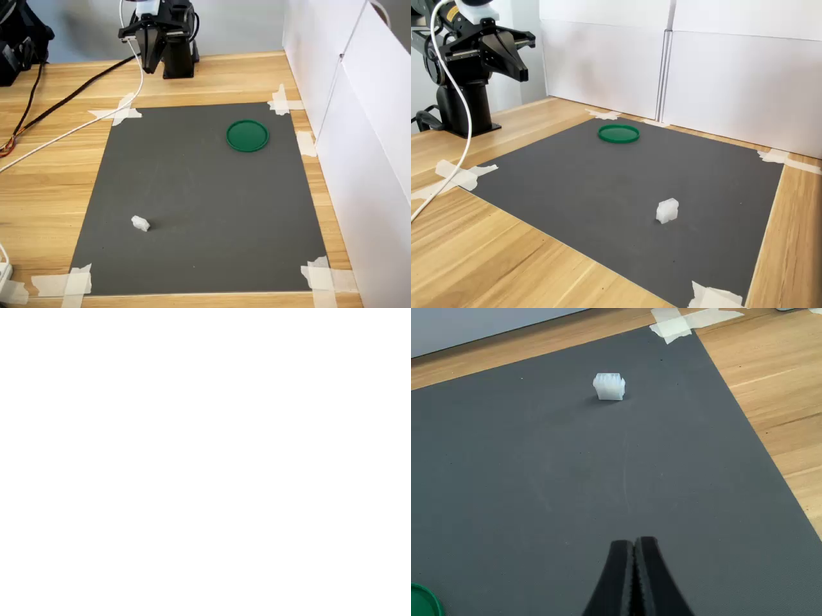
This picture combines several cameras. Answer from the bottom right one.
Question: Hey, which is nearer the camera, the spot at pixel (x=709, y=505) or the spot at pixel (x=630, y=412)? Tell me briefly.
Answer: The spot at pixel (x=709, y=505) is nearer.

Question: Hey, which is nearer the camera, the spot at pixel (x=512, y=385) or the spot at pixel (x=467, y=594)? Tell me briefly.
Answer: The spot at pixel (x=467, y=594) is nearer.

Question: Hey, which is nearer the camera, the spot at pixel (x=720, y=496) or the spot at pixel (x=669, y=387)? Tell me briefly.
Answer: The spot at pixel (x=720, y=496) is nearer.

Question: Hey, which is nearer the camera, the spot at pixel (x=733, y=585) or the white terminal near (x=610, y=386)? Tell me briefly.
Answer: The spot at pixel (x=733, y=585) is nearer.

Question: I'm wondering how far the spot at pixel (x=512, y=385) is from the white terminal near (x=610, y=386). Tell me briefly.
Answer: Around 4.7 inches, point to point.

